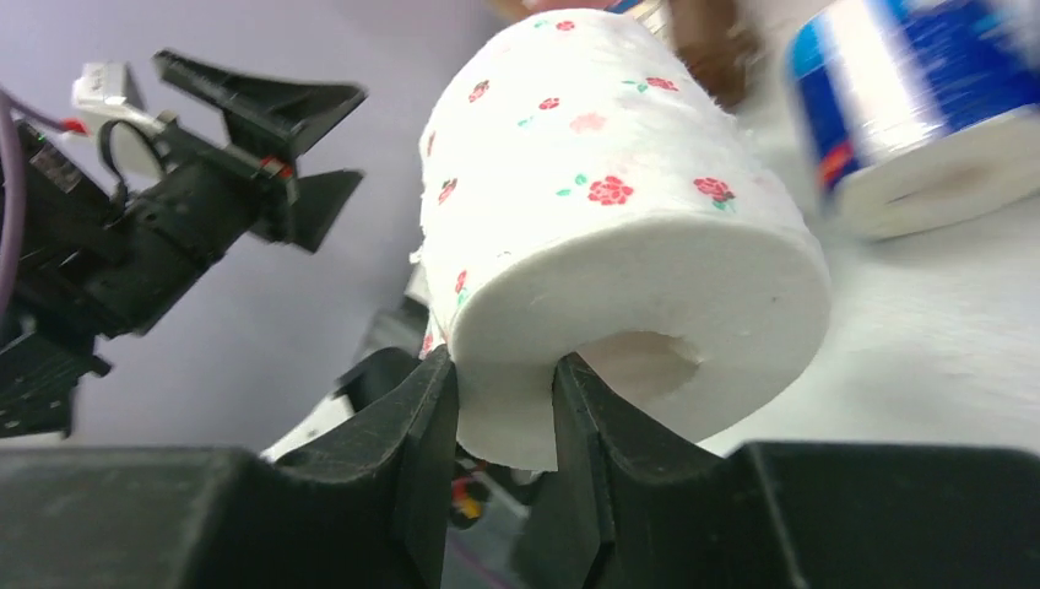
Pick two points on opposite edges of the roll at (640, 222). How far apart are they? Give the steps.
Physical size ≈ 9.0 cm
Edge pixels: (423, 266), (785, 193)
Apparent size = √((785 - 423)² + (266 - 193)²) = 369 px
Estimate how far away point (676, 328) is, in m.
0.130
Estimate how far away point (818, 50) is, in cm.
29.4
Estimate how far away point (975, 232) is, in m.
0.303
